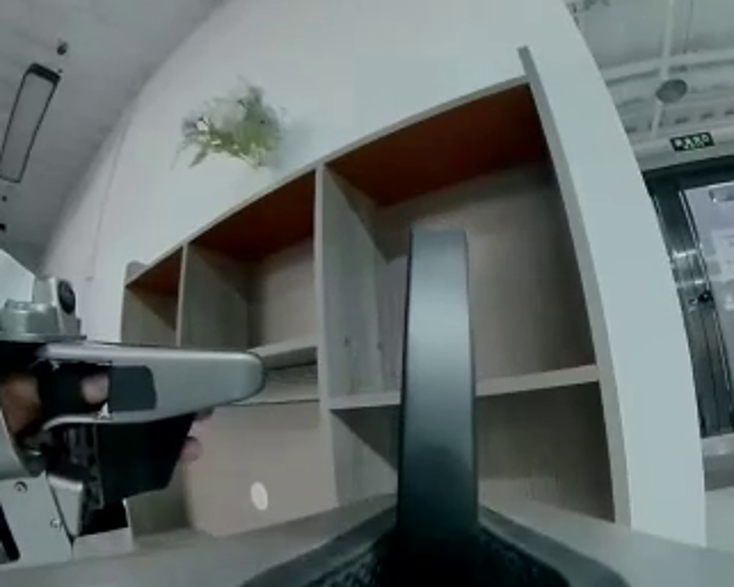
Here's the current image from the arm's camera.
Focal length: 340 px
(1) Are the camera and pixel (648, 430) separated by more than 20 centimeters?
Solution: yes
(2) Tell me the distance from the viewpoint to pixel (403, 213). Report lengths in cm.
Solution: I'd say 49.0 centimeters.
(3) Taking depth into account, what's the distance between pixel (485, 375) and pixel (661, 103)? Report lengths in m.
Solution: They're about 2.557 meters apart.
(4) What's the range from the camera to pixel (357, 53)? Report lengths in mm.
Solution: About 648 millimeters.
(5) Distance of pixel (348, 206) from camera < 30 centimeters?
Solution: no
